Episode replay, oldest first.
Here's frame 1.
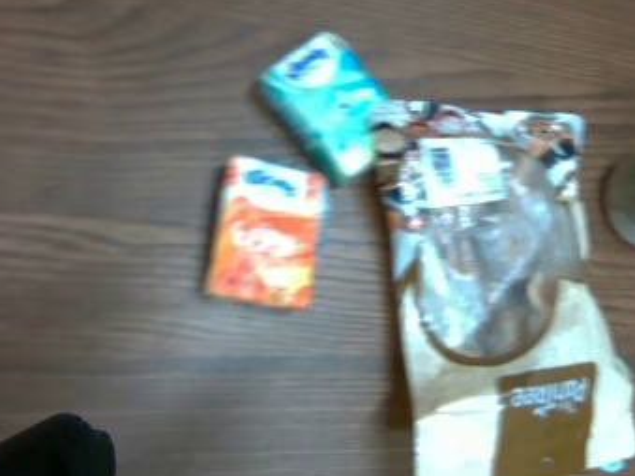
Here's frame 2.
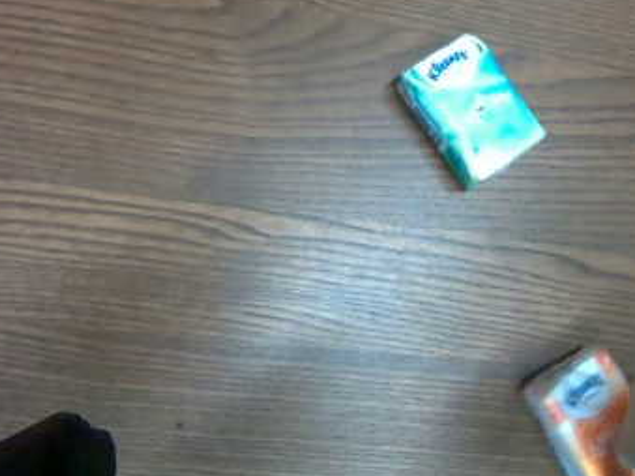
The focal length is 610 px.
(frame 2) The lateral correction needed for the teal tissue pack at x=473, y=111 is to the right.
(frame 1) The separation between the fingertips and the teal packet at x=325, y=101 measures 26.6 cm.
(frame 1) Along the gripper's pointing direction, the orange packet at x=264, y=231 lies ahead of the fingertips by 21.1 cm.
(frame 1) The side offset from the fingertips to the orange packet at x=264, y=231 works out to 6.5 cm left.
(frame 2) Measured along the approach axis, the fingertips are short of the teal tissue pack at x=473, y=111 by 26.3 cm.
